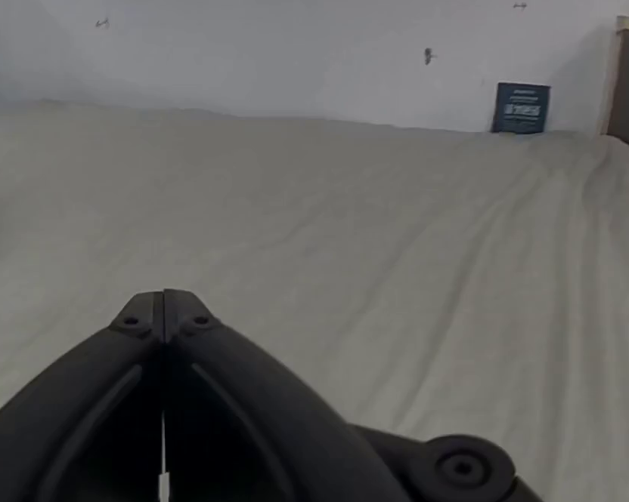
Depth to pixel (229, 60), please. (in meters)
1.123
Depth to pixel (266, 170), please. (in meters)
0.833
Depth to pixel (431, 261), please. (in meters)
0.615
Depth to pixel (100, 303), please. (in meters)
0.482
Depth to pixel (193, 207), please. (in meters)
0.687
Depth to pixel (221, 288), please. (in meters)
0.537
